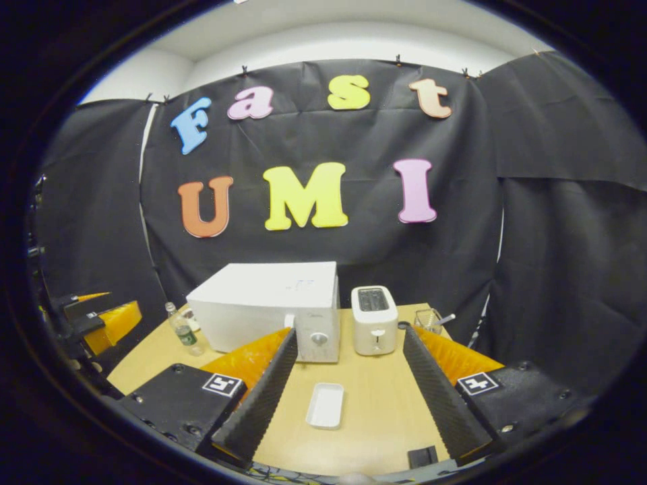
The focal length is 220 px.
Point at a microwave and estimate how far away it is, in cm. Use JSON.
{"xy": [265, 303], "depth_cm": 48.2}
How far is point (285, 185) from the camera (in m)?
0.89
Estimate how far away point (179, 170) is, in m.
0.78
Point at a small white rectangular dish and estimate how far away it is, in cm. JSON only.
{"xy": [327, 405], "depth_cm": 38.7}
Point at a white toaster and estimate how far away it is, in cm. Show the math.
Position in the image: (373, 326)
Endpoints: (353, 322), (398, 319)
Apparent span = √((398 − 353)² + (322 − 319)²) = 45 px
True span ≈ 12.2 cm
Depth = focal length × true span / apparent span = 220 × 12.2 / 45 = 59.6 cm
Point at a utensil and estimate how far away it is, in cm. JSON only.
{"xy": [447, 318], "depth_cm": 55.3}
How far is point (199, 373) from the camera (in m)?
0.06
